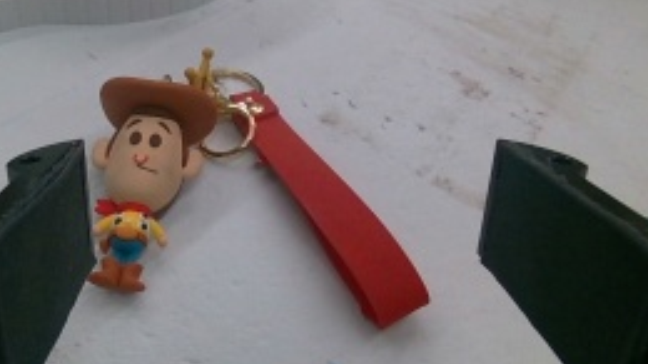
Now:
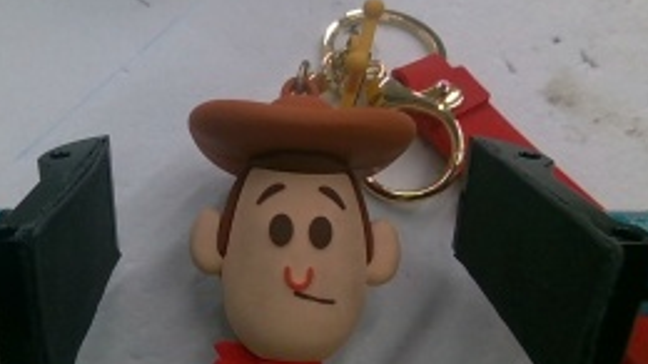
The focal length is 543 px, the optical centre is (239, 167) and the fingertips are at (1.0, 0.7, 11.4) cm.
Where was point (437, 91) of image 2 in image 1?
[246, 103]
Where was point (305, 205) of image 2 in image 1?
[150, 128]
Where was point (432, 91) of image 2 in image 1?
[244, 103]
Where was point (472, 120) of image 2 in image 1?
[266, 121]
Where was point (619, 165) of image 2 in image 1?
[352, 153]
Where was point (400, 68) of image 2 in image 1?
[233, 94]
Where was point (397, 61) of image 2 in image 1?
[232, 90]
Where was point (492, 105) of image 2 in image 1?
[280, 116]
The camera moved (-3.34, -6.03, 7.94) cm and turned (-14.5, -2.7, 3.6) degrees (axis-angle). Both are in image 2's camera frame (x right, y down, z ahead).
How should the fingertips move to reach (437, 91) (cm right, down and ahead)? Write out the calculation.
Same point in image 1: (246, 103)
Lens distortion: small
With the camera's turn undone = (246, 103) rotated by (14.5, 2.7, -3.6) degrees = (264, -45)
Parallax in x = 264 - 437 = -173 px
Pixels from centre = 264 - 239 = 25 px
Depth = (focal length · move right - pixels from centre · move ahead) / parallax = (543 · (-3.34) - 25 · 7.94) / (-173) = (-1813.62 - 198.5) / (-173) = -2012.12 / (-173) = 11.6 cm
Right of the camera = (x - centre x) · depth / focal length = (437 - 239) · 11.6 / 543 = 4.2 cm
Down from the camera = (y - centre y) · depth / focal length = (91 - 167) · 11.6 / 543 = -1.6 cm
Offset = (right, down, depth) - fingertips = (4.2, -1.6, 11.6) - (1.0, 0.7, 11.4) = (3.2, -2.3, 0.2) cm
If I closed now, would that point be between the fingertips? no
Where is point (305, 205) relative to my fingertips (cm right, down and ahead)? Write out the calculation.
Same point in image 1: (150, 128)
Lens distortion: small
With the camera's turn undone = (150, 128) rotated by (14.5, 2.7, -3.6) degrees = (166, -10)
Parallax in y = -10 - 205 = -215 px
Pixels from centre = -10 - 167 = -177 px
Depth = (focal length · move down - pixels from centre · move ahead) / parallax = (543 · (-6.03) - (-177) · 7.94) / (-215) = (-3274.29 - (-1405.38)) / (-215) = -1868.91 / (-215) = 8.7 cm
Right of the camera = (x - centre x) · depth / focal length = (305 - 239) · 8.7 / 543 = 1.1 cm
Down from the camera = (y - centre y) · depth / focal length = (205 - 167) · 8.7 / 543 = 0.6 cm
Offset = (right, down, depth) - fingertips = (1.1, 0.6, 8.7) - (1.0, 0.7, 11.4) = (0.1, -0.1, -2.7) cm
If I closed now, would that point be between the fingertips? maybe
